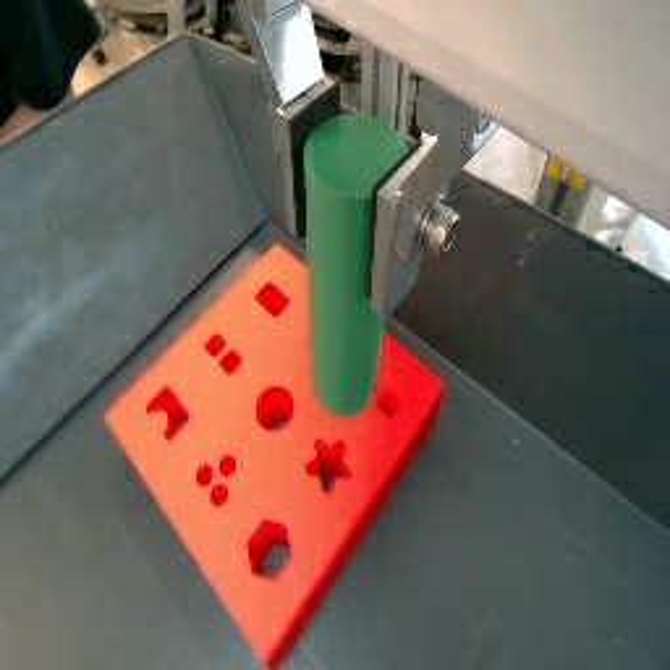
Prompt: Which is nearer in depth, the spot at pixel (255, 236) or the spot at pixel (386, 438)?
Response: spot at pixel (386, 438)

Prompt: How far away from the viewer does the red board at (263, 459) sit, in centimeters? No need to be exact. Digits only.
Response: 35

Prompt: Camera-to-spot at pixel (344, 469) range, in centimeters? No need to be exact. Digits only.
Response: 35

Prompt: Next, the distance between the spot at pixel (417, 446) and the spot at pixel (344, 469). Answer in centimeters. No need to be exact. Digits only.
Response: 9

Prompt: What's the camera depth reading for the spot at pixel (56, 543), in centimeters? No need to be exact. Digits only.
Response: 38

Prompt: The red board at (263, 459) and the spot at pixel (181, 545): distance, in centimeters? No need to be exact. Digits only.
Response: 10

